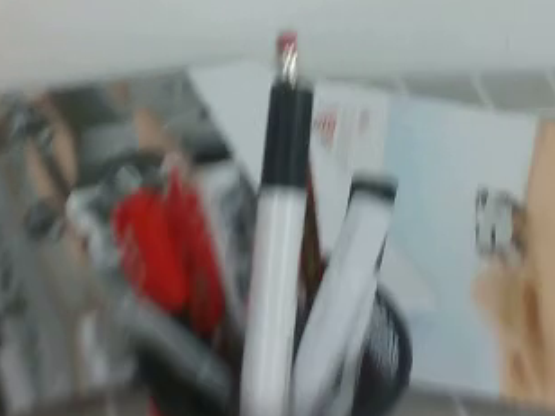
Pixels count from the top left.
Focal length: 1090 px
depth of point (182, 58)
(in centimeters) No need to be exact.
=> Maybe 63 cm.
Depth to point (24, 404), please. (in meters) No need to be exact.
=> I'd estimate 0.43 m.
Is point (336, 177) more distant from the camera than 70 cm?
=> No
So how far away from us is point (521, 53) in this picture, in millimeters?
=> Roughly 671 mm from the viewpoint.
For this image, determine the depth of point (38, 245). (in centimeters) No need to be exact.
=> It's roughly 50 cm from the lens.
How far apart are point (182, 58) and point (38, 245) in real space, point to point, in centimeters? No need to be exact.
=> About 17 cm, straight-line.
